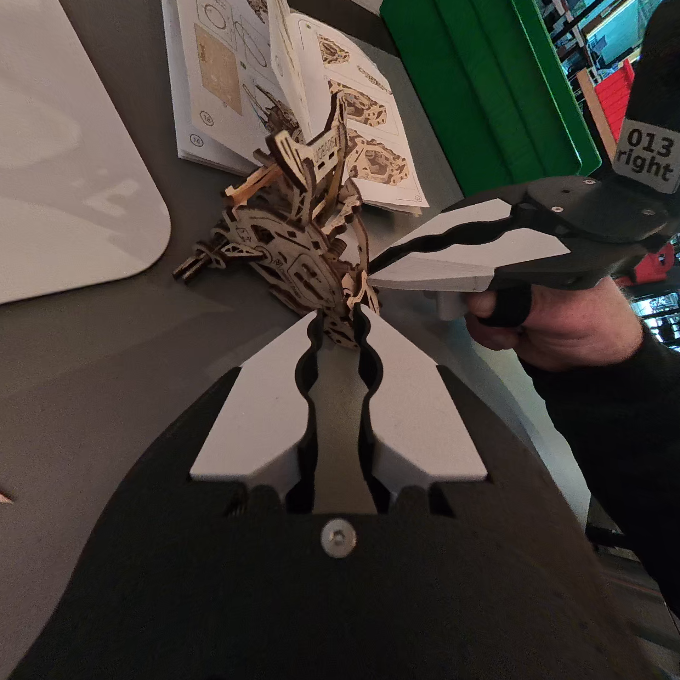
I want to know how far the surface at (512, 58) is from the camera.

25.9 cm or so.

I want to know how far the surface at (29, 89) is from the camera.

10.9 cm or so.

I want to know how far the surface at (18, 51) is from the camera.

11.0 cm or so.

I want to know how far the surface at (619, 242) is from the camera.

14.3 cm or so.

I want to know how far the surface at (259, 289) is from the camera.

15.1 cm or so.

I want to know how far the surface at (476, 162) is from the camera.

31.6 cm or so.

